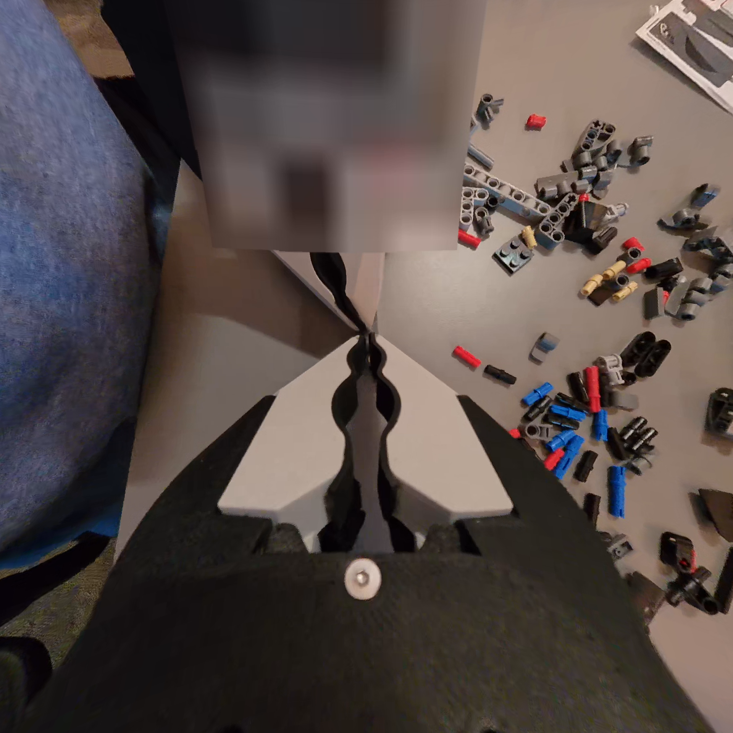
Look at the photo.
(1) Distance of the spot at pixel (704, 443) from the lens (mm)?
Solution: around 158 mm
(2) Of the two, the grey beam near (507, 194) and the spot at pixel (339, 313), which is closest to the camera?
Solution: the spot at pixel (339, 313)
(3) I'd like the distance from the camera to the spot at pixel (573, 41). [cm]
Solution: around 20.1 cm
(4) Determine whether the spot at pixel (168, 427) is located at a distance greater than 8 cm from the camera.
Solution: yes
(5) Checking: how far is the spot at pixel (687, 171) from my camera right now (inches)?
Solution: around 7.2 in
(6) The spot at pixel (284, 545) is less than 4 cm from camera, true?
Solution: no
